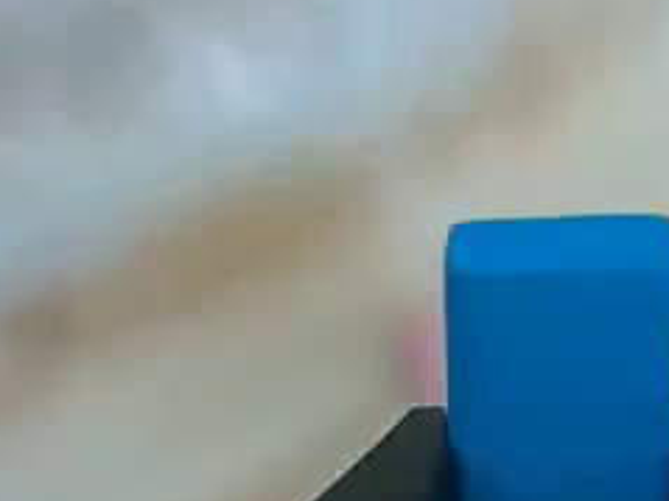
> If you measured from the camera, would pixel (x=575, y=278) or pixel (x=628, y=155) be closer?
pixel (x=575, y=278)
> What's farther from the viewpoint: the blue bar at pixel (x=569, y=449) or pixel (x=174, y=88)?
pixel (x=174, y=88)
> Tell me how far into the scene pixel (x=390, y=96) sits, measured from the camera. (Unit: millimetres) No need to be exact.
244 millimeters
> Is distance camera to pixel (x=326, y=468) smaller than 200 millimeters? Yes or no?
no
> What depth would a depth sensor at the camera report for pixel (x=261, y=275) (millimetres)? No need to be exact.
244 millimeters
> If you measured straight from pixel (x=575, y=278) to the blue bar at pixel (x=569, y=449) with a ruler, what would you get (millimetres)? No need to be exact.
18 millimeters
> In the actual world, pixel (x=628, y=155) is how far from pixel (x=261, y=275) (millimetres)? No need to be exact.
111 millimeters
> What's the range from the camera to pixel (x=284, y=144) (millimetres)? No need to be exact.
241 millimeters
